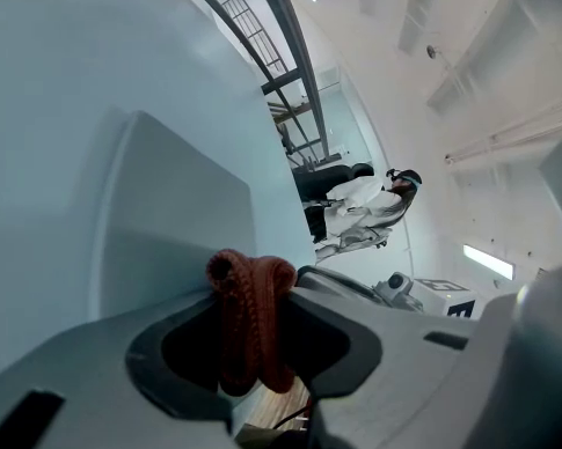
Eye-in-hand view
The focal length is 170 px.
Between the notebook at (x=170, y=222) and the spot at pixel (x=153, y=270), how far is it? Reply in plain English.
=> In the real scene, the spot at pixel (x=153, y=270) and the notebook at (x=170, y=222) are separated by 3.1 centimetres, point to point.
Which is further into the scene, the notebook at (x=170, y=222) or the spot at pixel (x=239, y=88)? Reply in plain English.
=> Of the notebook at (x=170, y=222) and the spot at pixel (x=239, y=88), the more remote from the camera is the spot at pixel (x=239, y=88).
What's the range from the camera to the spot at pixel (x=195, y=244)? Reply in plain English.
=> The image puts the spot at pixel (x=195, y=244) at a depth of 11.2 centimetres.
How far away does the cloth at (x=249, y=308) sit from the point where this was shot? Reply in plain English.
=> The range from the camera to the cloth at (x=249, y=308) is 7.8 centimetres.
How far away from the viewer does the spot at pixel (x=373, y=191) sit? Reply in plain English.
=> The image puts the spot at pixel (x=373, y=191) at a depth of 104.4 centimetres.
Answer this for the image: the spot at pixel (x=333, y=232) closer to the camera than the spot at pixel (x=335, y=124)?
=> Yes
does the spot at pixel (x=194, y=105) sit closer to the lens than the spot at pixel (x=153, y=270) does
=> No
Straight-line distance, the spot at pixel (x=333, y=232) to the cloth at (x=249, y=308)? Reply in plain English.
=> As the crow flies, the spot at pixel (x=333, y=232) to the cloth at (x=249, y=308) is 132.1 centimetres.
